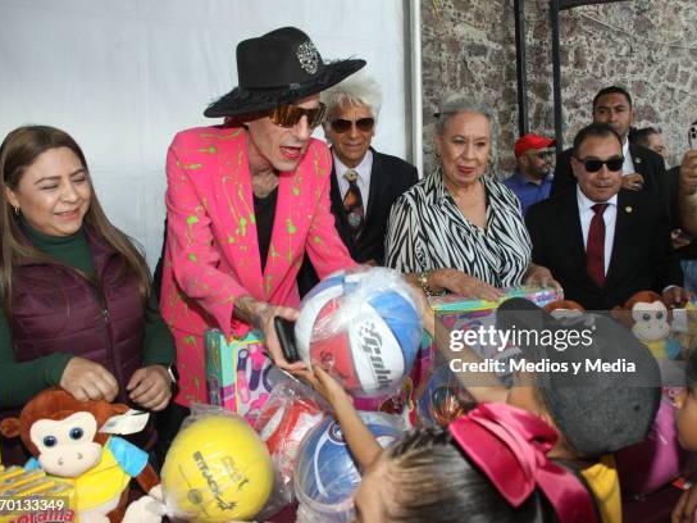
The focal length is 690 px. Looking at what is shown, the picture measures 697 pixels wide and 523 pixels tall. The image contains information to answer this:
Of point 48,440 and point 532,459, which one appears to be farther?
point 48,440

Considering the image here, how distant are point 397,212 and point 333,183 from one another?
52 cm

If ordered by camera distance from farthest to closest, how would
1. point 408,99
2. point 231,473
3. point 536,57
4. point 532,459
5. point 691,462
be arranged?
1. point 536,57
2. point 408,99
3. point 691,462
4. point 231,473
5. point 532,459

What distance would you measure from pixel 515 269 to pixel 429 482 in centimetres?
183

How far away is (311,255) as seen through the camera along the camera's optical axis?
8.81 feet

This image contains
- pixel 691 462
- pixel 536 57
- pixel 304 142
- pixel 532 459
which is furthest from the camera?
pixel 536 57

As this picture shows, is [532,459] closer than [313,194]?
Yes

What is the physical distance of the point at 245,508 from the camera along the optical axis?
1.71m

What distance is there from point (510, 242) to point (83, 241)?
171cm

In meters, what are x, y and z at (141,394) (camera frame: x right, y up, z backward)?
(-0.64, -0.41, -2.15)

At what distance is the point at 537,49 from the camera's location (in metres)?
8.00

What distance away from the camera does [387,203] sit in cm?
351

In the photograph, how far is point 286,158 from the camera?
2376 mm

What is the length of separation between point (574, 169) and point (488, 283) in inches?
41.9

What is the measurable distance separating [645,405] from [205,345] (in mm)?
1374

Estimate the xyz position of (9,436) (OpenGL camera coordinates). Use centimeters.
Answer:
(-87, -45, -180)

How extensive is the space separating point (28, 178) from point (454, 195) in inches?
68.2

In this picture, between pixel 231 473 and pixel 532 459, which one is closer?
pixel 532 459

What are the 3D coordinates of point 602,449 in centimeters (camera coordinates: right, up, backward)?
(59, -44, -160)

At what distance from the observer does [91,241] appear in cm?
228

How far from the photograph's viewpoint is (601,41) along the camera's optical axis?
870 centimetres

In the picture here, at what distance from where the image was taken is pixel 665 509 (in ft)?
6.47

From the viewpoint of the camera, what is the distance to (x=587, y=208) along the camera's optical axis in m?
3.31
